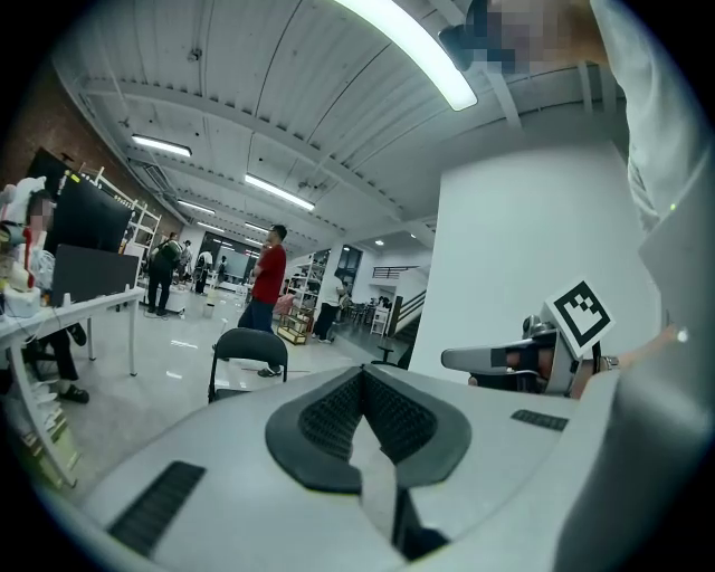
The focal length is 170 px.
A string stretched from the spot at <506, 316> to the spot at <296, 173> would measure 320 centimeters.
A string stretched from the spot at <457, 264> to the spot at <341, 209> would measure 296 centimeters.
A string stretched from the spot at <270, 273> to the spot at <337, 193> would measure 197 centimeters.
Of the spot at <457, 264> and the spot at <506, 316>, the shallower in depth is the spot at <506, 316>.
